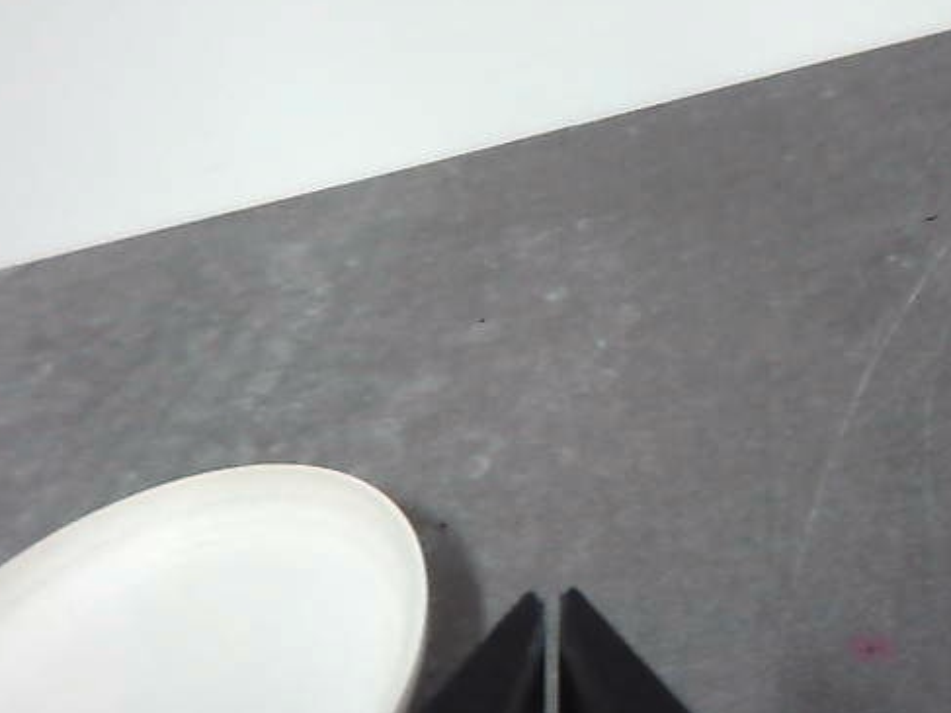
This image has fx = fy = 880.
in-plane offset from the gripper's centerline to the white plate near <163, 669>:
Left 13.3 cm, down 12.1 cm
